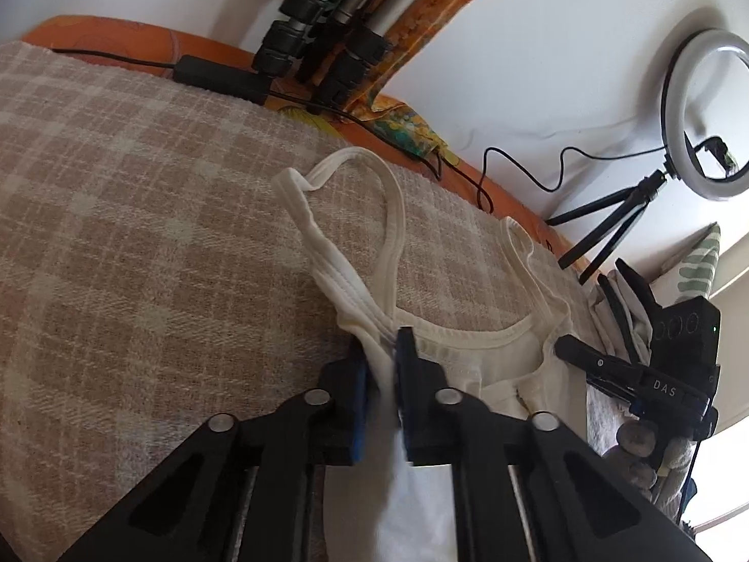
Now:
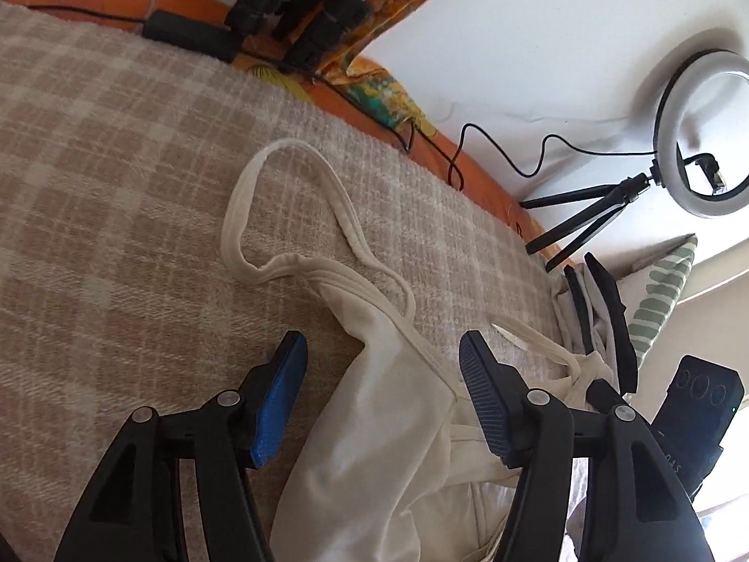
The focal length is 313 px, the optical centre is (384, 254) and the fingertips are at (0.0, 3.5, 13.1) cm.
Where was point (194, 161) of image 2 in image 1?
[242, 194]
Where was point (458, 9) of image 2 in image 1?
[465, 37]
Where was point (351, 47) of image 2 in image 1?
[374, 83]
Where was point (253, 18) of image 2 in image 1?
[279, 61]
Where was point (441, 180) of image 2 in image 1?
[472, 205]
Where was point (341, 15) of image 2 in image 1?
[363, 52]
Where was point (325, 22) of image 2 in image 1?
[348, 60]
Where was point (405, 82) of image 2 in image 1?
[424, 115]
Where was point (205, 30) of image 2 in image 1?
[235, 73]
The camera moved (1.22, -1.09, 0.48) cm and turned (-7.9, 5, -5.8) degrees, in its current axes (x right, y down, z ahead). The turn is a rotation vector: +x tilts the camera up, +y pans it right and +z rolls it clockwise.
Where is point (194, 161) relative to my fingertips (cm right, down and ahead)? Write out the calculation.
In image 1: (242, 194)
Lens distortion: too large to triangulate
Estimated depth ≈ 11.7 cm
Right of the camera ≈ -8.5 cm
Down from the camera ≈ -4.2 cm
Offset = (right, down, depth) - fingertips = (-8.5, -4.2, 11.7) - (0.0, 3.5, 13.1) = (-8.5, -7.7, -1.4) cm
Between the fingers? no
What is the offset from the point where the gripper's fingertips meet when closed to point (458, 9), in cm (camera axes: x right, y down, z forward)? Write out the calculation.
In image 1: (465, 37)
Lens distortion: too large to triangulate
Estimated depth ≈ 19.1 cm
Right of the camera ≈ 6.0 cm
Down from the camera ≈ -19.8 cm
Offset = (right, down, depth) - fingertips = (6.0, -19.8, 19.1) - (0.0, 3.5, 13.1) = (6.0, -23.3, 6.0) cm
Between the fingers? no
